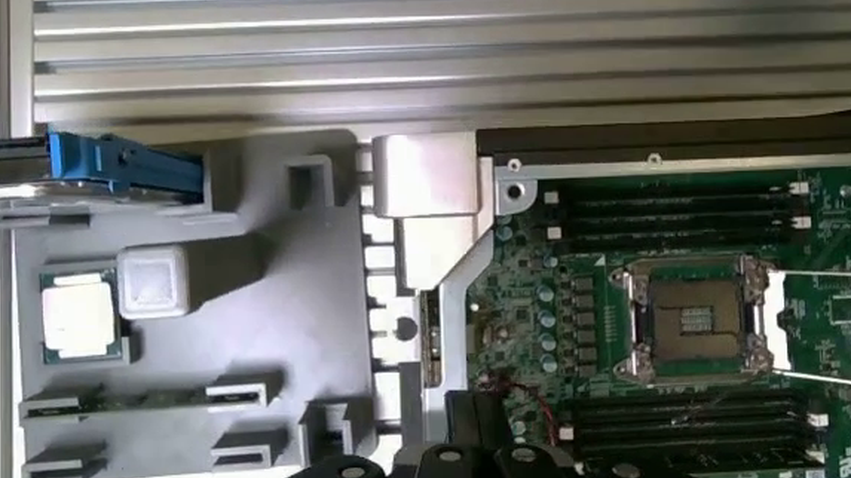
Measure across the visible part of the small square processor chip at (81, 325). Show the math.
Actual size ≈ 5.0 cm
Opposite edges: (76, 275), (85, 358)
Size in pixels = sqrt((85 - 76)^2 + (358 - 275)^2) = 83 px
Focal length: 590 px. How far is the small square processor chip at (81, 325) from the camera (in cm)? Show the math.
Distance from the camera = focal length * actual size / size in pixels = 590 * 5.0 / 83 = 35.5 cm
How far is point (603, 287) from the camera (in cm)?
35.3
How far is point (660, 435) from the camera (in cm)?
34.6
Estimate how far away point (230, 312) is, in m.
0.363
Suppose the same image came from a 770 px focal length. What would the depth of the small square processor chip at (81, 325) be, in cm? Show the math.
Distance from the camera = focal length * actual size / size in pixels = 770 * 5.0 / 83 = 46.4 cm
